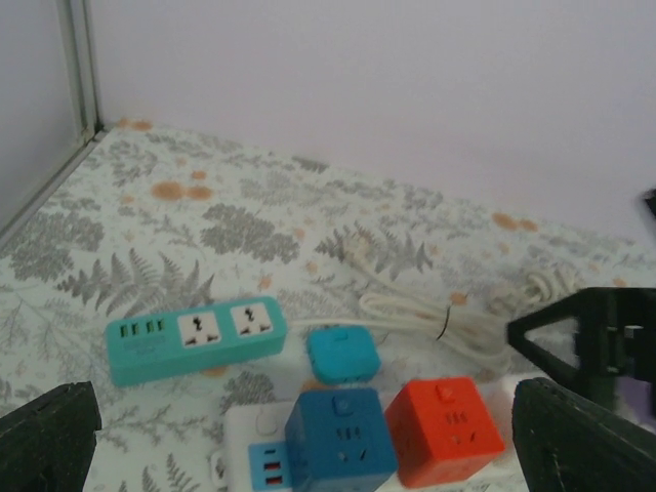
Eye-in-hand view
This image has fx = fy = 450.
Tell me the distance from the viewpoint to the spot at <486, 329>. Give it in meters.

0.473

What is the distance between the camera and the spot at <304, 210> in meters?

0.596

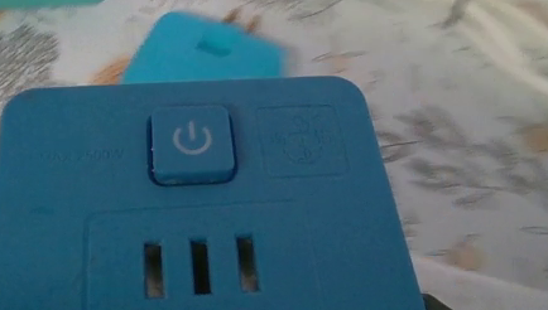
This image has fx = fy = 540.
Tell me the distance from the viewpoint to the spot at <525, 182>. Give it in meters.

0.230

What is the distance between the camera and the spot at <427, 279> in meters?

0.187

